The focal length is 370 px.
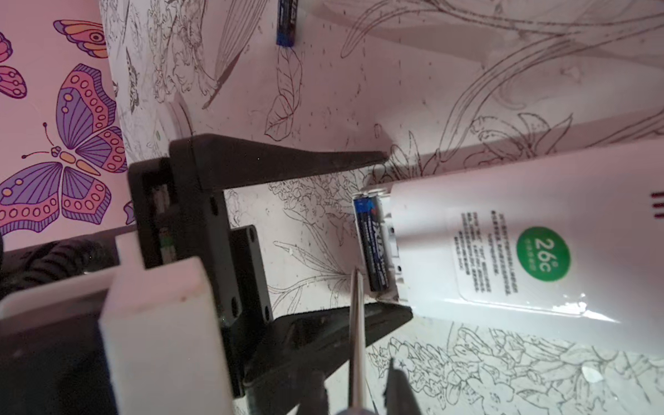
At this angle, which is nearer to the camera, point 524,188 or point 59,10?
point 524,188

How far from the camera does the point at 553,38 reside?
0.364 ft

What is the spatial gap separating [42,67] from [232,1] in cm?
56.7

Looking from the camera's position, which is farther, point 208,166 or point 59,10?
point 59,10

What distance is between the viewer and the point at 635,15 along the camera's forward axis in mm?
94

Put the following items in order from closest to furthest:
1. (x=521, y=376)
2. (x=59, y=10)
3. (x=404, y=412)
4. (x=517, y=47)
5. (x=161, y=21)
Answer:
(x=404, y=412), (x=517, y=47), (x=521, y=376), (x=161, y=21), (x=59, y=10)

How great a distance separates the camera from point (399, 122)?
168mm

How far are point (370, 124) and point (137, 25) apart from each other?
428 mm

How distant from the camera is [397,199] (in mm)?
153

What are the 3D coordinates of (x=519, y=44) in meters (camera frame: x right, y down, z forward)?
(0.063, -0.051, 0.119)

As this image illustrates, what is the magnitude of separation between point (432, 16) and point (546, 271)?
0.098m

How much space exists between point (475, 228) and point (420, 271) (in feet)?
0.105

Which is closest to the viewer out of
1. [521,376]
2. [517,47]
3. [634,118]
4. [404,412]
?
[404,412]

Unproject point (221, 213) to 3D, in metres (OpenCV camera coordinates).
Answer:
(-0.046, 0.002, 0.161)

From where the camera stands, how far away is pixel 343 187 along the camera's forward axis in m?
0.209

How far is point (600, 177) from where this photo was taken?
0.312ft

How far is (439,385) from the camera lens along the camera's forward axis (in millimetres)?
180

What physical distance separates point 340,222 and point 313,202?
0.092 ft

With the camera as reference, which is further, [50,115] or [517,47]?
[50,115]

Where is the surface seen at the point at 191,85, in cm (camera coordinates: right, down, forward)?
(-13.3, -11.0, 36.3)

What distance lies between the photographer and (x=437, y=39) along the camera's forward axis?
0.143 metres

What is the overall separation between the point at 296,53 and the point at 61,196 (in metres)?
0.636

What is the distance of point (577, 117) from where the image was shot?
0.110m
